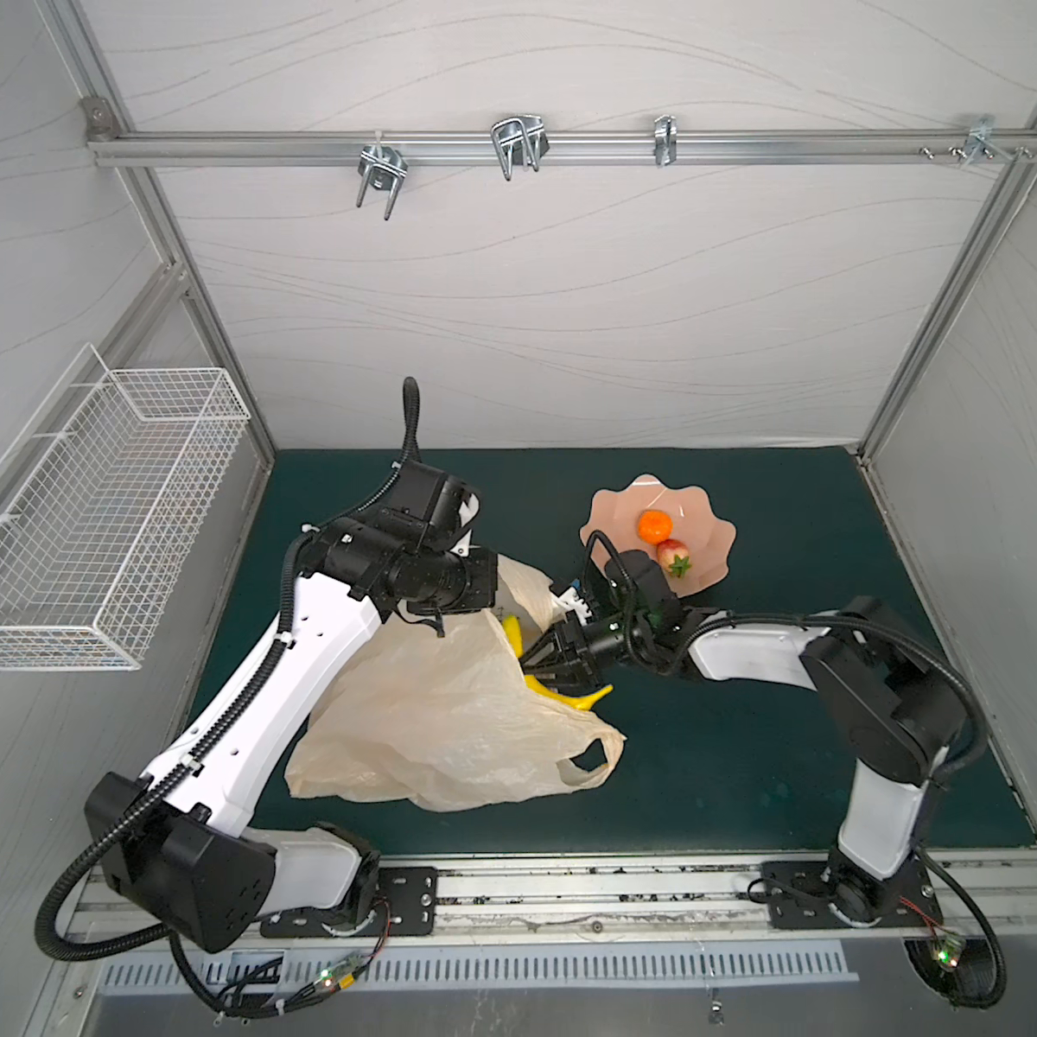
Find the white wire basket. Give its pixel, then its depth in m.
(98, 508), 0.736 m
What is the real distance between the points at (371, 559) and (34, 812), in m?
0.530
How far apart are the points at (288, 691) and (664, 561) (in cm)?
70.2
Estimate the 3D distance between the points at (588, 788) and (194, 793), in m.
0.465
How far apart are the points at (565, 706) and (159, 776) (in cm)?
42.7
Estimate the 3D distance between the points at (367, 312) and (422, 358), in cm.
11.7
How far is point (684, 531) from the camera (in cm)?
110.1
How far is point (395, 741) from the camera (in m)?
0.729
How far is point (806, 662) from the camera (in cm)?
52.8
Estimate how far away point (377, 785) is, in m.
0.798
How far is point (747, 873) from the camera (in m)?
0.789
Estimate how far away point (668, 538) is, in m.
1.089
